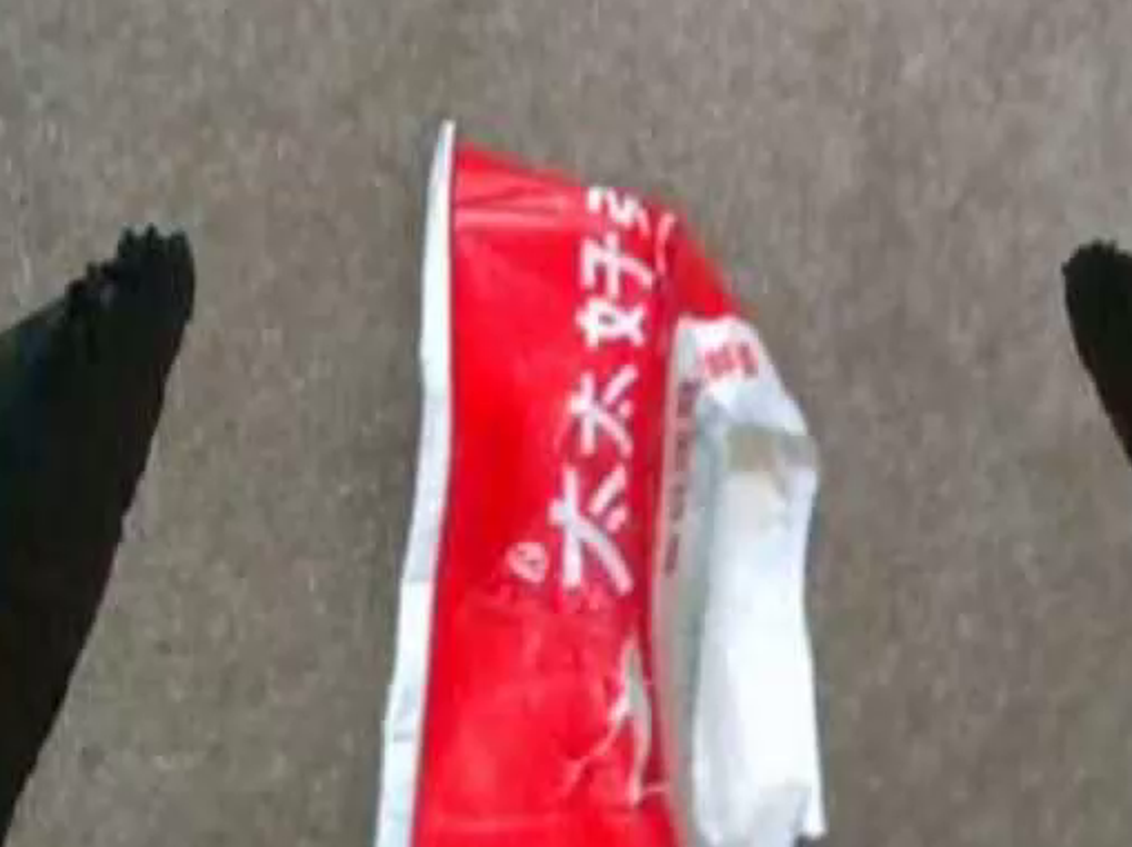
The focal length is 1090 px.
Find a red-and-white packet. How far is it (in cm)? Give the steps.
Location: (599, 734)
Endpoints: (407, 550), (801, 581)
Span in pixels = √((801 − 407)² + (581 − 550)²) = 395 px
True span ≈ 10.2 cm
Depth = focal length × true span / span in pixels = 1090 × 10.2 / 395 = 28.1 cm
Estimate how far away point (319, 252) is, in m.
0.290
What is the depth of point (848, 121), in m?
0.336
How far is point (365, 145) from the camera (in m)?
0.301
